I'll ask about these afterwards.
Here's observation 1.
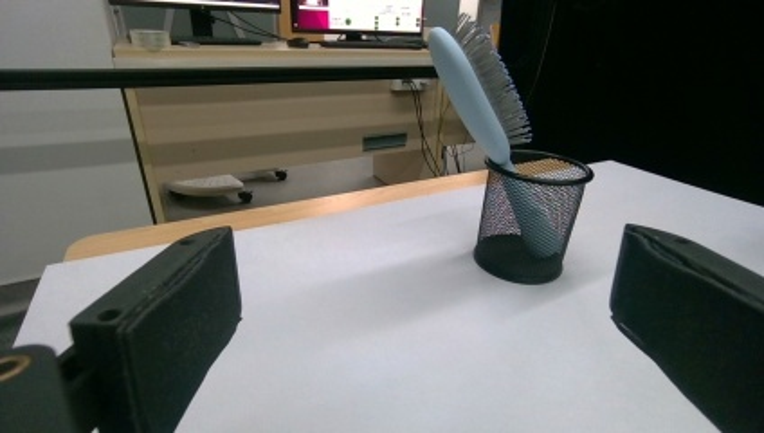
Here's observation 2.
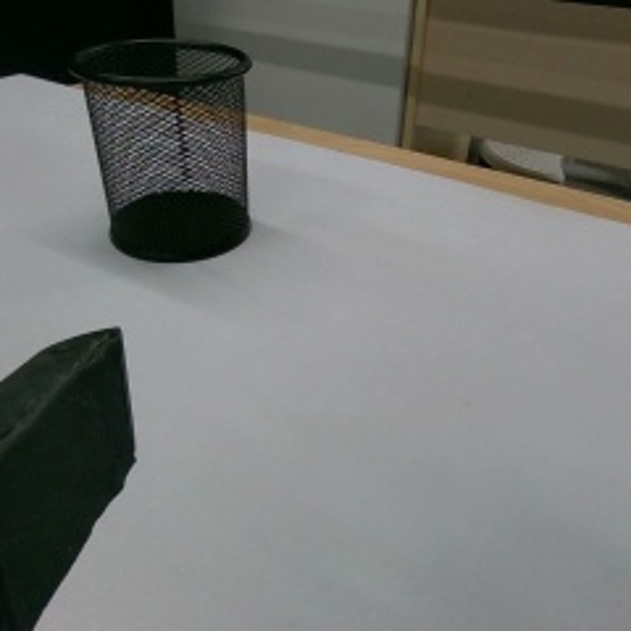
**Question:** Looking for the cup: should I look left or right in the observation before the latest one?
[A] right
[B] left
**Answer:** A

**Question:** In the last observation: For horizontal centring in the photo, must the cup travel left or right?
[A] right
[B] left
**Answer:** A

